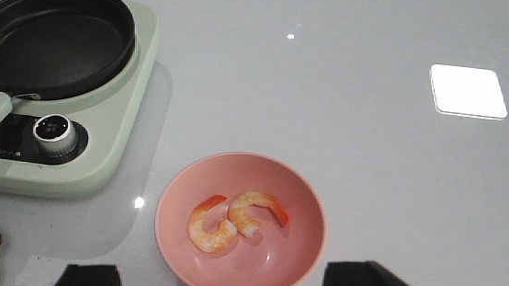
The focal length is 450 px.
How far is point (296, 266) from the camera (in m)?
0.360
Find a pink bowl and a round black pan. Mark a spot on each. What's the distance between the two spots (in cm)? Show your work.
Pink bowl: at (261, 268), depth: about 38.4 cm
Round black pan: at (56, 40), depth: about 48.4 cm
Gap in the image plane: about 30.3 cm
Depth gap = 48.4 - 38.4 = 10.0 cm
Total distance = sqrt(gap in the image plane^2 + depth gap^2) = sqrt(30.3^2 + 10.0^2) = 31.9 cm
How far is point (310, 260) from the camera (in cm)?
34.3
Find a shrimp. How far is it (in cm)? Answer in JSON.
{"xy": [209, 241], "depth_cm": 39.2}
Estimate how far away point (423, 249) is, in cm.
40.6
